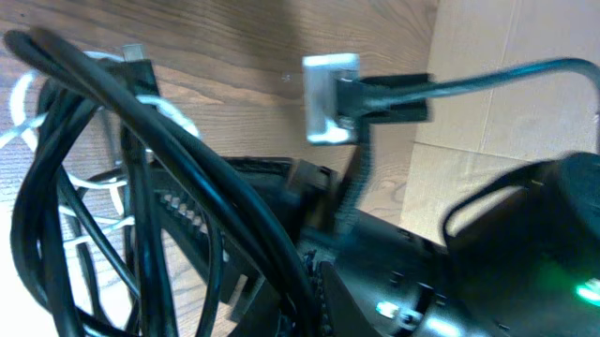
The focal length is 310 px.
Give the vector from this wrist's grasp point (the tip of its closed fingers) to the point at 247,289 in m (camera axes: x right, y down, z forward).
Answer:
(-0.025, 0.023, 0.047)

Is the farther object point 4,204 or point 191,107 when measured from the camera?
point 191,107

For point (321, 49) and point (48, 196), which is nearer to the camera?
point (48, 196)

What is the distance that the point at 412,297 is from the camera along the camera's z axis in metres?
0.137

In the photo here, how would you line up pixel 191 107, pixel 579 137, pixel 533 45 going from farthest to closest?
pixel 533 45, pixel 579 137, pixel 191 107

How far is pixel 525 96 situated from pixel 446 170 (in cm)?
24.0

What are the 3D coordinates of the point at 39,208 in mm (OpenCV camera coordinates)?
(-92, 14, 105)

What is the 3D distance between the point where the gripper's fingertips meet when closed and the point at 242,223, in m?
0.029

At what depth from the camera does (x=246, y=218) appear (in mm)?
79

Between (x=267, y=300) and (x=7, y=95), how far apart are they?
0.907 feet

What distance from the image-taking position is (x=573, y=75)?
1.992 ft

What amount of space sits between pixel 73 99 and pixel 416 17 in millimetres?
755

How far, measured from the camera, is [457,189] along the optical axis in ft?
2.574

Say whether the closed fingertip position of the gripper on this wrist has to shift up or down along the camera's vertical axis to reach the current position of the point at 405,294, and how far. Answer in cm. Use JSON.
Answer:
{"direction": "down", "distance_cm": 2.3}

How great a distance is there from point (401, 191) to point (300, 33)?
578 mm

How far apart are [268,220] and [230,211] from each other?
0.033ft

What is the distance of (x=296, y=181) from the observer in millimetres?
162

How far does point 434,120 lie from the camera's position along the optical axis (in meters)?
0.815

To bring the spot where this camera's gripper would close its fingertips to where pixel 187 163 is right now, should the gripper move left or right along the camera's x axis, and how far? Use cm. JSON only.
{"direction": "left", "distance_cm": 2.8}

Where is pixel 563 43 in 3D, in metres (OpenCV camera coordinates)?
(0.534, -0.257, 0.616)

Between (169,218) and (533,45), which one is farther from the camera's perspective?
(533,45)

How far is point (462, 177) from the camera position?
772 mm

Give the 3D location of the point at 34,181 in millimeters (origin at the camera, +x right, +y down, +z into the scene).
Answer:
(-93, 4, 105)

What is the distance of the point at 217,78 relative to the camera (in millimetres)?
353

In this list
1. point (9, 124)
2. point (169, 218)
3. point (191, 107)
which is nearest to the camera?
point (169, 218)

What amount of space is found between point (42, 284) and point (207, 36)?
29.0 cm

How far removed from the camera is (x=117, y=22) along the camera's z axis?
26.6 centimetres
